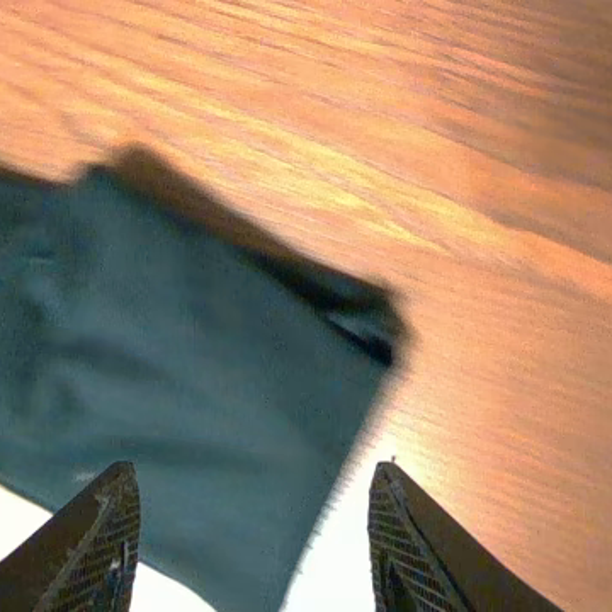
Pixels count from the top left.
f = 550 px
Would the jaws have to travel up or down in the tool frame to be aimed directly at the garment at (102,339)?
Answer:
You'd move down.
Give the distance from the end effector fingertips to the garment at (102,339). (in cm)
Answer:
My estimate: 20.5 cm.
